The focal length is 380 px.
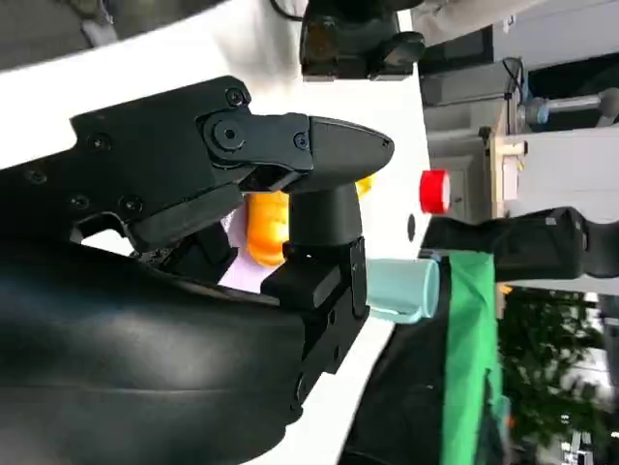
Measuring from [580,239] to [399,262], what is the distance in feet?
3.85

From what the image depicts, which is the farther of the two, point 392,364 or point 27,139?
point 392,364

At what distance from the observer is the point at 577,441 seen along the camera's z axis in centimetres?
386.6

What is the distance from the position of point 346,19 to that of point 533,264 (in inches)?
55.96

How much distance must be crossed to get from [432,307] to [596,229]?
3.967ft

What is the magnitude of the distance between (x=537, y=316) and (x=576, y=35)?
125.39 inches

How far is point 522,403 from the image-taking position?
4.15 metres

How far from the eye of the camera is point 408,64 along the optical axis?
252mm

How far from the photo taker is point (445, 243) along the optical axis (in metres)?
1.58

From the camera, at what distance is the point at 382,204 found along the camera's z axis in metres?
0.60

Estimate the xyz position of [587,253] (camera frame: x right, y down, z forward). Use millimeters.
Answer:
(970, 63, 1311)

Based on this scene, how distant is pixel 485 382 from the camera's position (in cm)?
106.3

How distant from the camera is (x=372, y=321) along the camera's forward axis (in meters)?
0.59

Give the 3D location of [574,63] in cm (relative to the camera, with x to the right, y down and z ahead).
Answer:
(175.9, -114.6, 250.0)

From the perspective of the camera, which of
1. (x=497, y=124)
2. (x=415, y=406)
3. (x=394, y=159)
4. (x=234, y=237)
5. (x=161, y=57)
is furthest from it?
(x=497, y=124)

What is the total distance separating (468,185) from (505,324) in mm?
3134

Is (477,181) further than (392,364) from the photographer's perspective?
Yes

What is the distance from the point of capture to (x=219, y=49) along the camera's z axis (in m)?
0.26

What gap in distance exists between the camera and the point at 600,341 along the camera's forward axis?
4.21m

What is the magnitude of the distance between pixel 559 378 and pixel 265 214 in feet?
16.64

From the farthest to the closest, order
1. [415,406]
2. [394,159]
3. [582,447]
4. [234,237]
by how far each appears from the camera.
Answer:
[582,447] > [415,406] > [394,159] > [234,237]

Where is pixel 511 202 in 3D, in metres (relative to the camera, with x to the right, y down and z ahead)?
(1.160, -0.187, 2.175)

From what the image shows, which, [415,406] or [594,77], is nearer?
[415,406]
